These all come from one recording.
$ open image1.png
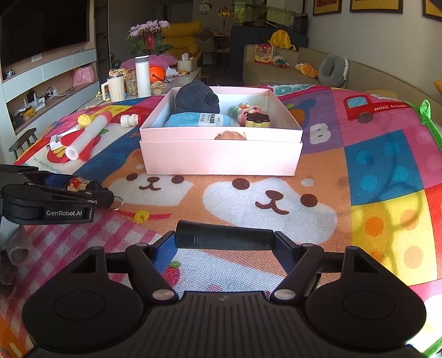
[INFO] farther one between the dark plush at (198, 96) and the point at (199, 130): The dark plush at (198, 96).
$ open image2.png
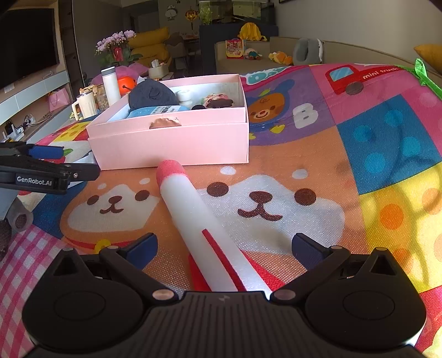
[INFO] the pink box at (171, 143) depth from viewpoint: 0.22 m.
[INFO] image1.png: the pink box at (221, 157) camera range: 0.24 m.
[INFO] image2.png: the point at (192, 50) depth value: 3.51 m.
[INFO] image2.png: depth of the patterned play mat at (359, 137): 0.18 m.
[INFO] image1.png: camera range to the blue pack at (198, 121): 0.28 m.
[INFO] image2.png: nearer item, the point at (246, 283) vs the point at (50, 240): The point at (246, 283).
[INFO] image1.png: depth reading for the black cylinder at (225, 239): 0.13 m.
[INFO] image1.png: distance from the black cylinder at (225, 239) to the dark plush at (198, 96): 0.26 m.
